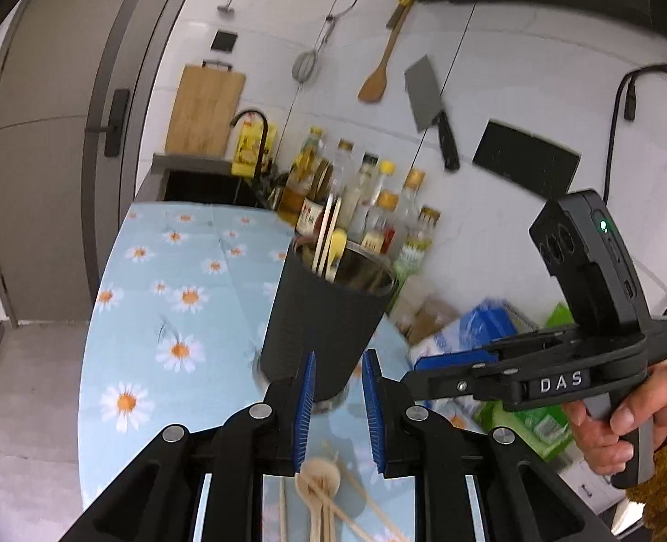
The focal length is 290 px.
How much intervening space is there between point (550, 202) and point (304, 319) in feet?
0.67

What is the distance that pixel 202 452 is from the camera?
0.06 metres

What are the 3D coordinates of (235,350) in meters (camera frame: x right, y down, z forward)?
(-0.122, 0.097, 0.332)

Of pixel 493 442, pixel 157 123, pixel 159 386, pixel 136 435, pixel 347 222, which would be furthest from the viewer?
pixel 157 123

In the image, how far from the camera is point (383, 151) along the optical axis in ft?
2.01

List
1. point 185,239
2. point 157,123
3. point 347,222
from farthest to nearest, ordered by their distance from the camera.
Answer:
point 157,123
point 347,222
point 185,239

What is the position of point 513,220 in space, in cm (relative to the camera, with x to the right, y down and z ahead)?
(27.0, -8.1, 36.6)

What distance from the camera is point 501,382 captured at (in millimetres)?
106

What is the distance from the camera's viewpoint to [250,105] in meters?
1.00

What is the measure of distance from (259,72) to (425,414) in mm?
1250

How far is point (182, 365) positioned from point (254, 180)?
2.965 feet

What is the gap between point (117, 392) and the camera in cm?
21.3

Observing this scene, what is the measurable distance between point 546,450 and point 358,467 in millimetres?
262

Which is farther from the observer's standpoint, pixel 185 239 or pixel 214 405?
pixel 185 239

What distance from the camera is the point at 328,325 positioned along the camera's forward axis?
0.24 meters

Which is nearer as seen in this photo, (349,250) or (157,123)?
(349,250)

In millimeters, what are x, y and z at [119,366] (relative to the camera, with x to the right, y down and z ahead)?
(-240, 101, 239)

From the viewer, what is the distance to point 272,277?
0.51 metres

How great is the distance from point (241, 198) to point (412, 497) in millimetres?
1078

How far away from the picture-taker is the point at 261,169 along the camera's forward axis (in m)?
1.04

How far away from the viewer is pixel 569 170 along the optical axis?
27.8 centimetres

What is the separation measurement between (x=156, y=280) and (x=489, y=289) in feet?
1.70

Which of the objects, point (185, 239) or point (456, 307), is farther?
point (185, 239)
